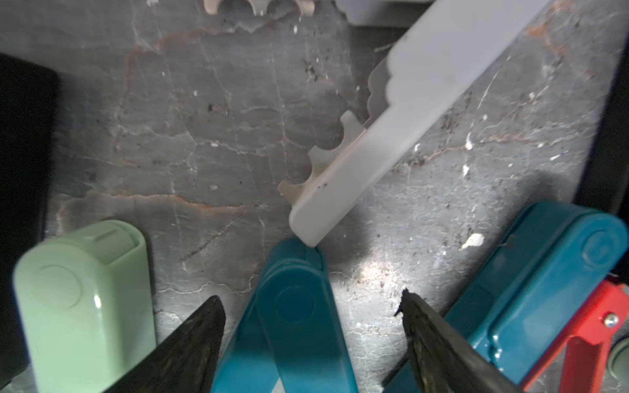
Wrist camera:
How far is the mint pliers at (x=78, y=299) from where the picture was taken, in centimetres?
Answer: Around 8.1 cm
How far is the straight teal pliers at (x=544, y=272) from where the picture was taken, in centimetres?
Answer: Around 9.9 cm
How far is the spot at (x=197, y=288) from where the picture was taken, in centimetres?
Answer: Around 11.3 cm
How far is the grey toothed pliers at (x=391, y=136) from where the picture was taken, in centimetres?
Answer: Around 8.3 cm
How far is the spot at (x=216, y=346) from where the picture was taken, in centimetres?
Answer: Around 8.4 cm
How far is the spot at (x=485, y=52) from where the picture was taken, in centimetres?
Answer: Around 8.1 cm
